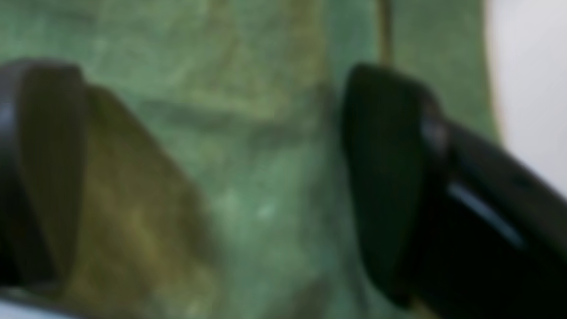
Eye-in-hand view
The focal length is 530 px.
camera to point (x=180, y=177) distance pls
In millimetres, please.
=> 102 millimetres.
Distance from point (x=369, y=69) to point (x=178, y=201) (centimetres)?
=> 4.3 centimetres.
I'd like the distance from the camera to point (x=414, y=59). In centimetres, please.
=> 10.8 centimetres.
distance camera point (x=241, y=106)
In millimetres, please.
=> 102 millimetres.
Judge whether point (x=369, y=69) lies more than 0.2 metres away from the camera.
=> No.
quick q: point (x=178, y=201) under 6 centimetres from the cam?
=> No.
